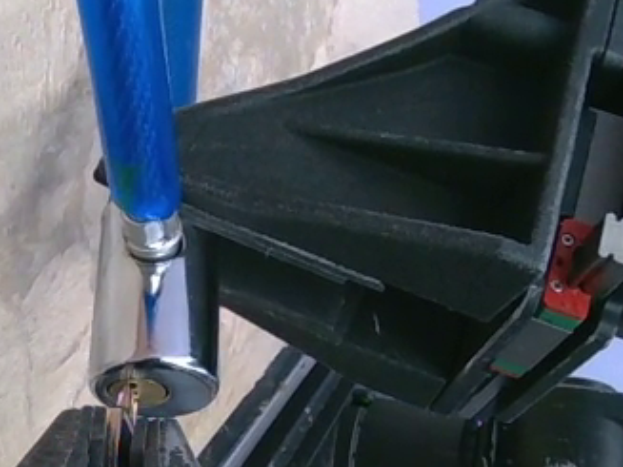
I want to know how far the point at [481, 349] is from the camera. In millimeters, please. around 169 mm
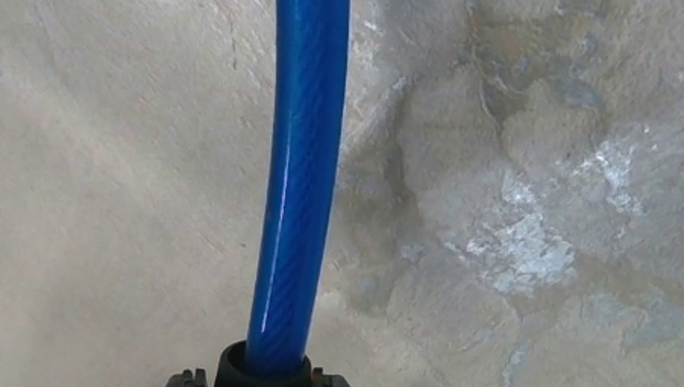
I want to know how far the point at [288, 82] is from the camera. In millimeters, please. around 112 mm
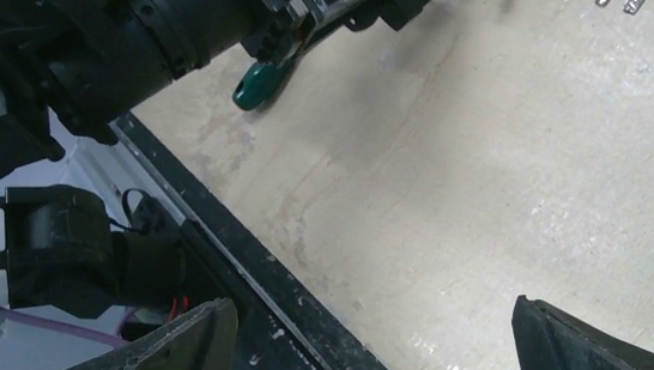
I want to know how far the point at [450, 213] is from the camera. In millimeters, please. around 336 mm
